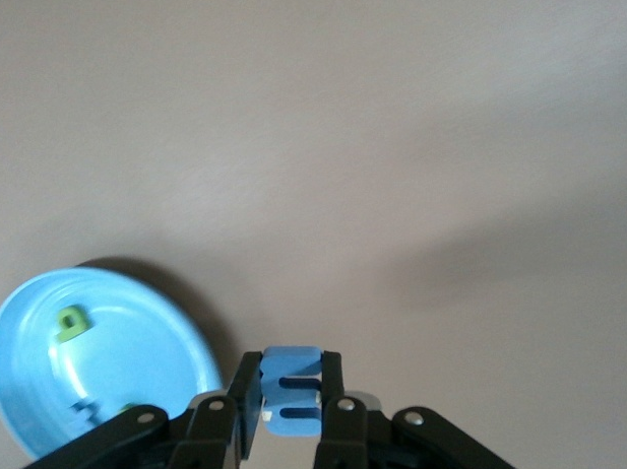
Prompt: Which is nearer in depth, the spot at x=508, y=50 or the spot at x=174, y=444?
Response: spot at x=174, y=444

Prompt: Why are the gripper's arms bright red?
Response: The gripper's arms are not red; they are black.

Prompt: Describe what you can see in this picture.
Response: A black gripper with a blue slotted object between its fingers is near a shiny blue dish containing a small green piece, all over a plain greyish surface.

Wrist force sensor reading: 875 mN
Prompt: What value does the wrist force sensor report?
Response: The wrist force sensor reports 875 mN.

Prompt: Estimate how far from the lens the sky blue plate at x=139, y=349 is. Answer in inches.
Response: 12.2

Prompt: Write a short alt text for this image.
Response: A black robot gripper holds a blue slotted piece beside a round blue dish on a plain pale surface.

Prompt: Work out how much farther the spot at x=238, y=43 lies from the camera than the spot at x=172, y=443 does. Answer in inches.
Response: 5.9

